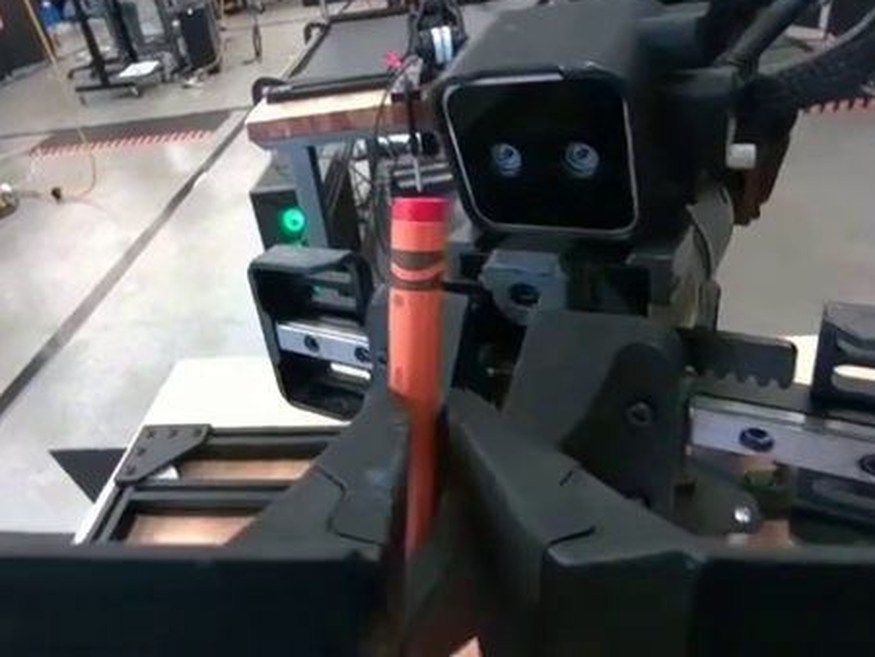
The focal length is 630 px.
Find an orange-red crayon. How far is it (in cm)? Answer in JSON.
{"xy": [417, 238], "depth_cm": 9.8}
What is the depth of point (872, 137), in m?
2.819
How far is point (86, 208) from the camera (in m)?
3.374
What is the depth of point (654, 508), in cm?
12.8
